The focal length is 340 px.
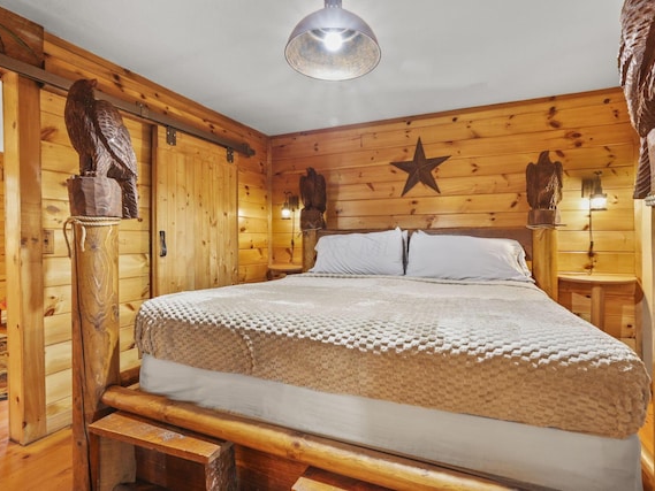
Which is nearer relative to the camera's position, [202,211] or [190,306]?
[190,306]

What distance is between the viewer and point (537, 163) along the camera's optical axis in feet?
8.17

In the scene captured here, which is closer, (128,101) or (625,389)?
(625,389)

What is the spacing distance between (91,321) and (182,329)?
35 centimetres

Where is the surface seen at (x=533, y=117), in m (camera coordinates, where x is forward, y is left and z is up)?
(2.72, -1.69, 1.04)

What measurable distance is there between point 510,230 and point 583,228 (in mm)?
575

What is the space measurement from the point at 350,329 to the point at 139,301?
2.04 metres

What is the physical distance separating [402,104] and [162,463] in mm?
2831

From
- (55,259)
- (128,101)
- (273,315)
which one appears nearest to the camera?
(273,315)

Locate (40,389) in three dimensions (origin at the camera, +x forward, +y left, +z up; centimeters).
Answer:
(189, 153, -77)

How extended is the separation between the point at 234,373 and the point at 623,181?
119 inches

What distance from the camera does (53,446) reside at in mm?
1806

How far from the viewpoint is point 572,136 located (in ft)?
8.53

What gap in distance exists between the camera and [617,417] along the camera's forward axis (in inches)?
28.0

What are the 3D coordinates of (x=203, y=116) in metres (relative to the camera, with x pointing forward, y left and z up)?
(3.02, 1.07, 1.12)

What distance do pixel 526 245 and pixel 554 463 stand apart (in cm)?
208

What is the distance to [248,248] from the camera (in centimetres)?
356

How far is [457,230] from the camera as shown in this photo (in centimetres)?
277

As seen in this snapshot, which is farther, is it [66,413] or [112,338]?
[66,413]

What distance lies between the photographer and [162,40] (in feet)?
6.65

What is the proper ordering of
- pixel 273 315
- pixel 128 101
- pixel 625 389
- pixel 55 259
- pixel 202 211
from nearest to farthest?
pixel 625 389 → pixel 273 315 → pixel 55 259 → pixel 128 101 → pixel 202 211

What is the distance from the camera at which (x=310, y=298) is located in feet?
4.91

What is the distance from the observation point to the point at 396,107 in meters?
2.93
